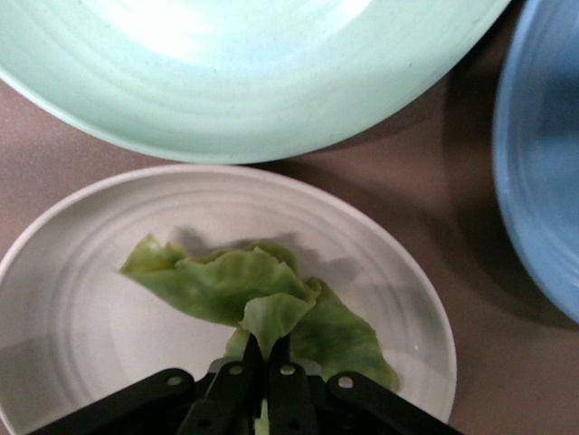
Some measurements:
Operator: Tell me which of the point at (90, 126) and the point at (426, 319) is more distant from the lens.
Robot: the point at (426, 319)
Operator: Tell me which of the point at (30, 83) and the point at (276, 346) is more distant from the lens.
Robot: the point at (276, 346)
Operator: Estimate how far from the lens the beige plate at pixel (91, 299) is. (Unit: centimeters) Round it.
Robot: 16 centimeters
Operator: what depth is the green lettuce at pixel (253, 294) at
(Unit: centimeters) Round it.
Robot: 14 centimeters
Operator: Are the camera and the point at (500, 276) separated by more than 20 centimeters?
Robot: nope
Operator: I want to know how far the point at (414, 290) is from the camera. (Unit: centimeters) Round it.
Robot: 14 centimeters
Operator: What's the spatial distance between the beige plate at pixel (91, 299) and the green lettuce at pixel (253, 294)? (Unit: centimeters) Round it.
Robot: 8 centimeters
